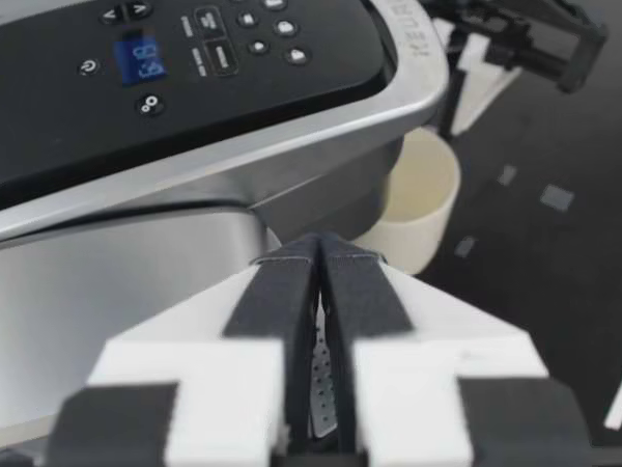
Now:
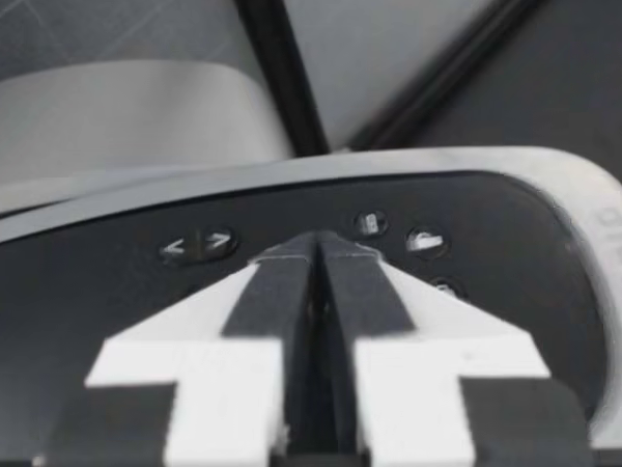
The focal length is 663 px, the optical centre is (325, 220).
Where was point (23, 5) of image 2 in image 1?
out of view
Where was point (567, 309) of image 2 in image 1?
[361, 32]
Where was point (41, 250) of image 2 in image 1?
[15, 26]
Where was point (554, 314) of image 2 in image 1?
[353, 34]
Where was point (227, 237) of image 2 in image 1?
[143, 6]
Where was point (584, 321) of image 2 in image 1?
[371, 38]
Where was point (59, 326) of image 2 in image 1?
[35, 63]
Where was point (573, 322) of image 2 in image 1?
[365, 38]
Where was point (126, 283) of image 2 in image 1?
[79, 36]
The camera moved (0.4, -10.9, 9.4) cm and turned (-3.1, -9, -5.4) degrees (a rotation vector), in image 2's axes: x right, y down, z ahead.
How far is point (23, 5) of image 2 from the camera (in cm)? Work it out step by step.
Match in image 1: out of view, so can't triangulate
Estimated depth ~ 26.6 cm
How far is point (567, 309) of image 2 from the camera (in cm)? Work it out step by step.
Match in image 1: (361, 32)
Lens distortion: small
Without the rotation = (361, 32) rotated by (3.1, 9, 5.4) degrees = (489, -3)
Shift in y = -3 - 309 = -312 px
Pixels from centre = -3 - 220 = -223 px
Depth = (focal length * move down - pixels from centre * move ahead) / shift = (663 * (-10.9) - (-223) * 9.4) / (-312) = (-7226.7 - (-2096.2)) / (-312) = -5130.5 / (-312) = 16.4 cm
